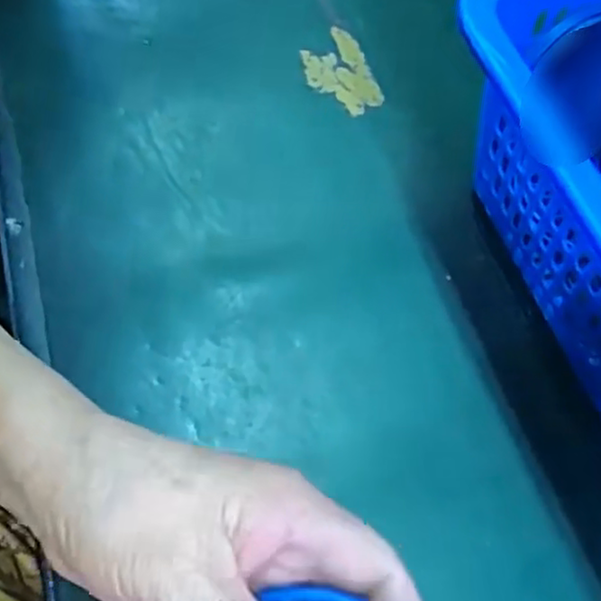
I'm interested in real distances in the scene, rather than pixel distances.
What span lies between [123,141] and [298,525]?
0.250 meters

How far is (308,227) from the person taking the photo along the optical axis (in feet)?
1.196

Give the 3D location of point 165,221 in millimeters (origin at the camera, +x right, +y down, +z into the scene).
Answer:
(-72, -42, 358)

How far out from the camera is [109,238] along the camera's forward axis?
346 millimetres

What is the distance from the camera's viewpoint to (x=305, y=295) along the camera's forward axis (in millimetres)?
345

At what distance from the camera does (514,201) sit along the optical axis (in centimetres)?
33.6

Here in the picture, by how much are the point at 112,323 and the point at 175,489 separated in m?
0.142

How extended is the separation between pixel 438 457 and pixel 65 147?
251mm

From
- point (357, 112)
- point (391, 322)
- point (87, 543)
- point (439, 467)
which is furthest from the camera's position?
point (357, 112)

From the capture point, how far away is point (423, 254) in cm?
36.5

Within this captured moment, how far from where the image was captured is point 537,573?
0.983 ft

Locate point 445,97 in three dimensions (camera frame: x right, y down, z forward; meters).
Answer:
(0.086, -0.121, 0.406)

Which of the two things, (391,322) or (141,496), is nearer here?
(141,496)

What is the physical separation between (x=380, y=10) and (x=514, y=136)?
184 millimetres

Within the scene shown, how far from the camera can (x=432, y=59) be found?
417mm

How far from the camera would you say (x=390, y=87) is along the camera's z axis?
41.7 cm

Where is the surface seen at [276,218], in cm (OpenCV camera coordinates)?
(-1.3, -4.5, 36.8)

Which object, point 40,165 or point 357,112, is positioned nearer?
point 40,165

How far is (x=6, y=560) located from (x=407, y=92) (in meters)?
0.332

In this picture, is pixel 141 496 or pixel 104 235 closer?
pixel 141 496

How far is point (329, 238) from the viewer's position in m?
0.363

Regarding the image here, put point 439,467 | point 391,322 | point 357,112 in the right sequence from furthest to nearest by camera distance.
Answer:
1. point 357,112
2. point 391,322
3. point 439,467

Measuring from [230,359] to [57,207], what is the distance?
124 millimetres
